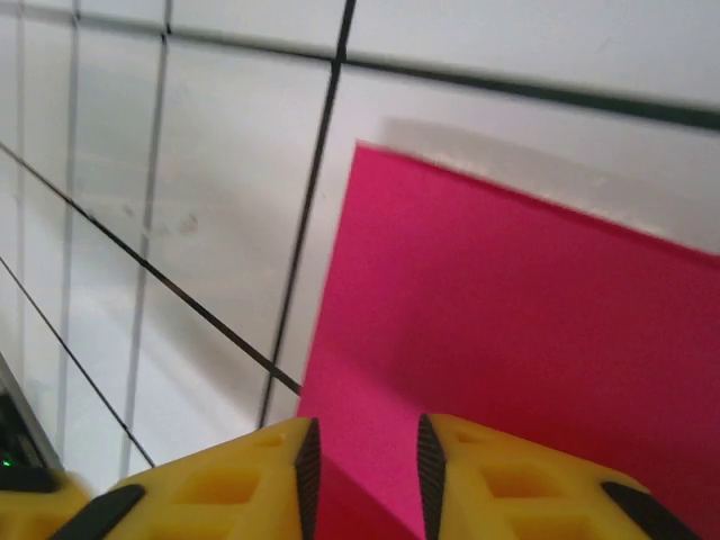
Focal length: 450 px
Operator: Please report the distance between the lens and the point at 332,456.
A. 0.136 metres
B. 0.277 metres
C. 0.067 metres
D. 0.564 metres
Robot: A
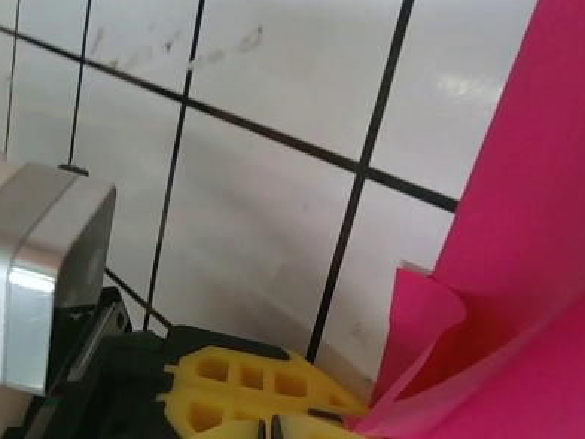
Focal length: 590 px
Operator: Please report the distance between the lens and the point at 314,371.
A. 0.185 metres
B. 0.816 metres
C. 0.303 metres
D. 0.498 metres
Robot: A
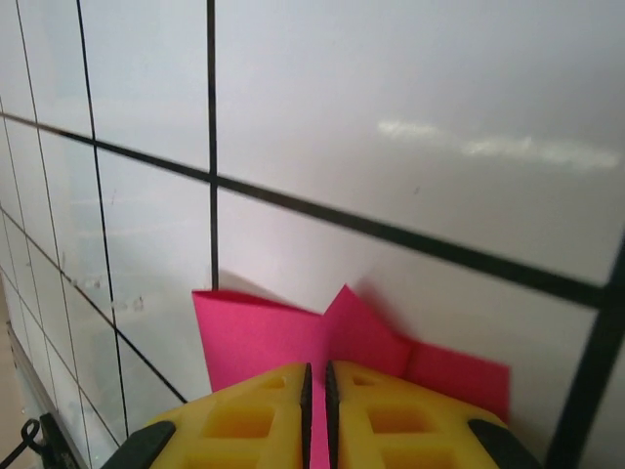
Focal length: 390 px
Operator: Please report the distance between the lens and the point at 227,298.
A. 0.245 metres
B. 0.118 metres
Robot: B
